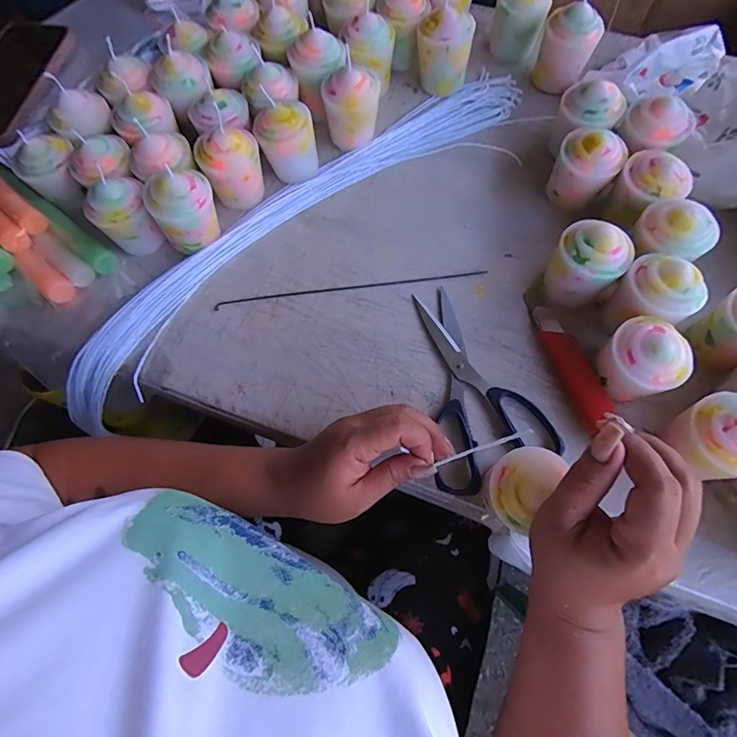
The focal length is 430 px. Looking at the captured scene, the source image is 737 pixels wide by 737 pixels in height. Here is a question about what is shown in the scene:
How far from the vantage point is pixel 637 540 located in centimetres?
20.8

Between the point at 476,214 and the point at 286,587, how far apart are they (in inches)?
14.75

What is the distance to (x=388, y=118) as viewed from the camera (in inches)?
19.42

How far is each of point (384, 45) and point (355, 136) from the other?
0.323 ft

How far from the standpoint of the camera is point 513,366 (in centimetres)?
37.7

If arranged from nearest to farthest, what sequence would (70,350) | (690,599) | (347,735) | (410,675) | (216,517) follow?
(347,735)
(410,675)
(216,517)
(690,599)
(70,350)

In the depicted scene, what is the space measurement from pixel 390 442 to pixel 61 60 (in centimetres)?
52.6

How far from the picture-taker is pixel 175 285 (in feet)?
1.327

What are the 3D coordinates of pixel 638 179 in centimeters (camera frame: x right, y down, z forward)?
(23.8, -16.7, 37.9)

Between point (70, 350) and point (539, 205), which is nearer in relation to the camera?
point (70, 350)

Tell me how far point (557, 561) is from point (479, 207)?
13.28 inches

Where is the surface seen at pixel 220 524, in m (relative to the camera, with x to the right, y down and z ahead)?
(-0.091, 0.095, 0.263)

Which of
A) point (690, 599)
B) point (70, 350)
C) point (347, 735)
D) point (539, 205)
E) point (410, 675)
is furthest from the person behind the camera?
point (539, 205)

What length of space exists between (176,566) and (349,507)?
11.2 cm

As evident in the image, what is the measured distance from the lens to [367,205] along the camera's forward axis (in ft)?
1.456

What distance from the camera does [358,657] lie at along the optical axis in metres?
0.220

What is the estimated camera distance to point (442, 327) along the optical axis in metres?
0.390

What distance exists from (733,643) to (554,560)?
257 mm

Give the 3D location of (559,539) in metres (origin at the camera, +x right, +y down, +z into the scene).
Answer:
(0.104, 0.094, 0.235)

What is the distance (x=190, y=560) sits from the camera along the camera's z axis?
226 millimetres

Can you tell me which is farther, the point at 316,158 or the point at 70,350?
the point at 316,158

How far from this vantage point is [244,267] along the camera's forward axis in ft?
1.393

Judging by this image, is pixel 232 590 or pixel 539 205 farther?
pixel 539 205
